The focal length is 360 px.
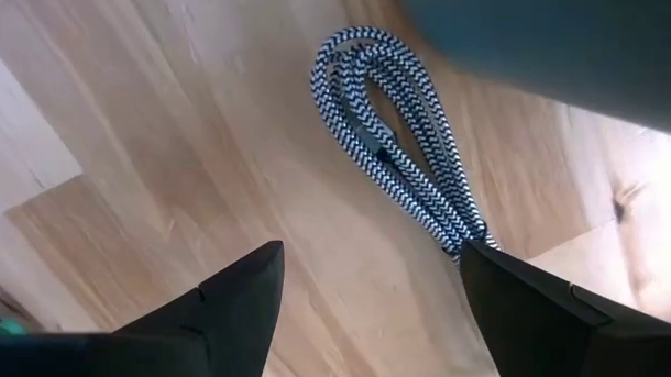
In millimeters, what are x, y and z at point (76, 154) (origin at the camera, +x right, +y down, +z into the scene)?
(-90, -12, 125)

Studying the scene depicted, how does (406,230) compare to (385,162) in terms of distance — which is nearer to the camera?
(385,162)

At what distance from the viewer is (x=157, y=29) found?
0.12 meters

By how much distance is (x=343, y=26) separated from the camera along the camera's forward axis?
0.403 ft

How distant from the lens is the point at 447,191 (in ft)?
0.43

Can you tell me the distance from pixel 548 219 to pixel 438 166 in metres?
0.06

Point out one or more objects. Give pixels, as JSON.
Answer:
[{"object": "black-and-white cable", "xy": [409, 159]}]

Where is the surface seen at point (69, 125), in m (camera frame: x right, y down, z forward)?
(-0.090, -0.021, 0.122)

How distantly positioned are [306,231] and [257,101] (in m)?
0.05

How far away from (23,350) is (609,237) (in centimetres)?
19.9

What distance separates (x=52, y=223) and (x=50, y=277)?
22mm

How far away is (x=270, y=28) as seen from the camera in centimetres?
12.1

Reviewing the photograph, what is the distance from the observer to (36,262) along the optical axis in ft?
0.44

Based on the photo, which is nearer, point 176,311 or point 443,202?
point 176,311

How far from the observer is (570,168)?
0.15 metres

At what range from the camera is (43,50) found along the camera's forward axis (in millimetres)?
115

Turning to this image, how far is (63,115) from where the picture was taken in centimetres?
12.1

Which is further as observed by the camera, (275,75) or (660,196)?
(660,196)
